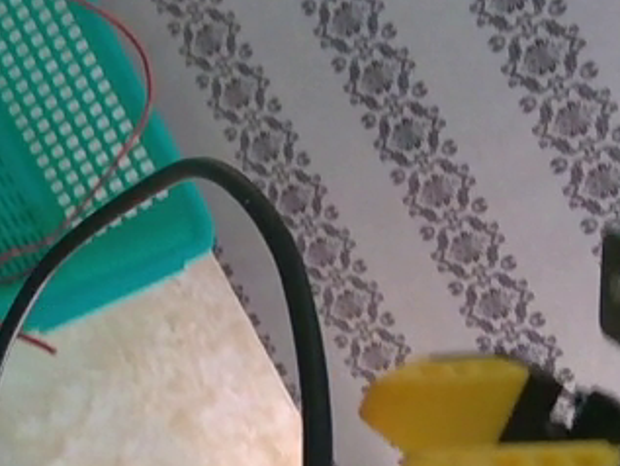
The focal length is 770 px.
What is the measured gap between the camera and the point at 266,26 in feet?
2.505

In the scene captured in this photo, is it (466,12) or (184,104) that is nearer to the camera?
(466,12)

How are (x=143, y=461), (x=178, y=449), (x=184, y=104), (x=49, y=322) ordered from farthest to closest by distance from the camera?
(x=184, y=104), (x=178, y=449), (x=143, y=461), (x=49, y=322)

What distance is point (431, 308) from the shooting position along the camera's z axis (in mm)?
751

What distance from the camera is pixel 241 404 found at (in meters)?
0.668

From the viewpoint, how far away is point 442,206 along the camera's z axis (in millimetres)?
731

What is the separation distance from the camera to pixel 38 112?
56.4 centimetres

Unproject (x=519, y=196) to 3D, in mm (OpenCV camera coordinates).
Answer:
(189, -32, 704)

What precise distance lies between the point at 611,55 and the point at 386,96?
0.197 metres

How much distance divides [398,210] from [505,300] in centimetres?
13.3

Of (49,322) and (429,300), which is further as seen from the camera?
(429,300)

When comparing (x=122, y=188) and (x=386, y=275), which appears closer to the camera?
(x=122, y=188)

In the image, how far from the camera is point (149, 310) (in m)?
0.623

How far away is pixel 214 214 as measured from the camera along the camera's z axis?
2.686 feet

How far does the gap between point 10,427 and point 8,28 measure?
285 millimetres

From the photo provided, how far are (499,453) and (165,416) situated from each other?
402mm

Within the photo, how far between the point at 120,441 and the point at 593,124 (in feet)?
1.534

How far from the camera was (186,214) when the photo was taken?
1.794 ft

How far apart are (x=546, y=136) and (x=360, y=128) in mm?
171

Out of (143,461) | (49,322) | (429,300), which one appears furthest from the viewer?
(429,300)

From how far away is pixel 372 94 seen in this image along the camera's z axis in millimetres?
738

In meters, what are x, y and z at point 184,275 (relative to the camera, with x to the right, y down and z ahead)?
(-0.111, 0.038, 0.686)

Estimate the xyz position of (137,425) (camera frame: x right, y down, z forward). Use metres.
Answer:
(-0.125, 0.140, 0.548)
